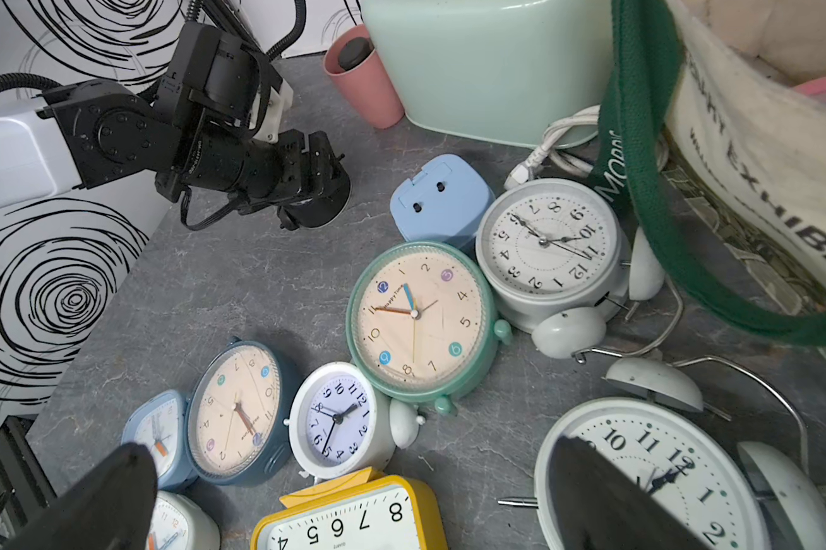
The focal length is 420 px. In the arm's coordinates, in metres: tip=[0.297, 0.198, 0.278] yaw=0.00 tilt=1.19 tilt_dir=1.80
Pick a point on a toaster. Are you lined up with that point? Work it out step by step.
Toaster: at (492, 59)
Where the gripper would land if it went straight down: (549, 538)
Gap right in the picture: about 0.053 m, ignoring height (the point only appears left of the landing spot because of the viewpoint)
Gap up in the picture: about 0.297 m
Picture right, in the arm's axes = (cos(yaw), sin(yaw)) = (cos(0.00), sin(0.00)) = (1.000, 0.000)
Picture up, in the arm's axes = (-sin(yaw), cos(yaw)) = (0.000, 1.000)
Move = gap right * picture right + gap up * picture up = 0.053 * (1.000, 0.000) + 0.297 * (0.000, 1.000) = (0.053, 0.297) m
New position = tip + move = (0.297, 0.198) + (0.053, 0.297) = (0.350, 0.495) m
Distance to move = sqrt(0.053^2 + 0.297^2) = 0.302 m
Lined up (within 0.02 m)? 0.302 >= 0.02, so no
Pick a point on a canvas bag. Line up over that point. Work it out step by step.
Canvas bag: at (808, 209)
Where the gripper would land if it went straight down: (549, 538)
Gap right in the picture: about 0.136 m
Gap up in the picture: about 0.077 m
Picture right, in the arm's axes = (cos(yaw), sin(yaw)) = (cos(0.00), sin(0.00)) = (1.000, 0.000)
Picture up, in the arm's axes = (-sin(yaw), cos(yaw)) = (0.000, 1.000)
Move = gap right * picture right + gap up * picture up = 0.136 * (1.000, 0.000) + 0.077 * (0.000, 1.000) = (0.136, 0.077) m
New position = tip + move = (0.297, 0.198) + (0.136, 0.077) = (0.433, 0.275) m
Distance to move = sqrt(0.136^2 + 0.077^2) = 0.156 m
Lined up before moving (within 0.02 m)? 0.156 >= 0.02, so no
